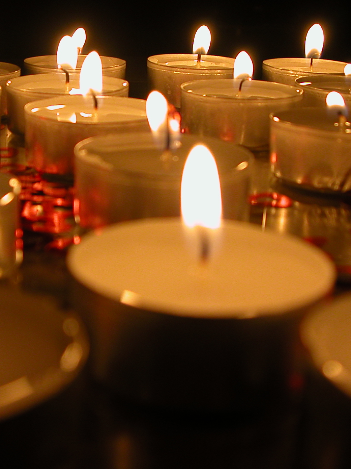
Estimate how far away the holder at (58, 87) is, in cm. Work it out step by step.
Edge pixels: (8, 126), (128, 82)
Real size ≈ 4.1 cm
Size in the image = √((128 - 8)² + (126 - 82)²) = 128 px
Focal length ≈ 870 px
Distance from the camera = focal length × real size / size in the image = 870 × 4.1 / 128 = 27.9 cm
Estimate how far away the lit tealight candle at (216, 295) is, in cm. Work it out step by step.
Edge pixels: (93, 234), (276, 400)
Real size ≈ 3.6 cm
Size in the image = √((276 - 93)² + (400 - 234)²) = 247 px
Distance from the camera = focal length × real size / size in the image = 870 × 3.6 / 247 = 12.7 cm
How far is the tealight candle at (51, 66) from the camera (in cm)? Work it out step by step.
Edge pixels: (24, 63), (126, 67)
Real size ≈ 3.8 cm
Size in the image = √((126 - 24)² + (67 - 63)²) = 102 px
Distance from the camera = focal length × real size / size in the image = 870 × 3.8 / 102 = 32.4 cm
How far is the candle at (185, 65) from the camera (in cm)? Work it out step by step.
Edge pixels: (166, 99), (234, 58)
Real size ≈ 3.0 cm
Size in the image = √((234 - 166)² + (99 - 58)²) = 79 px
Distance from the camera = focal length × real size / size in the image = 870 × 3.0 / 79 = 33.0 cm
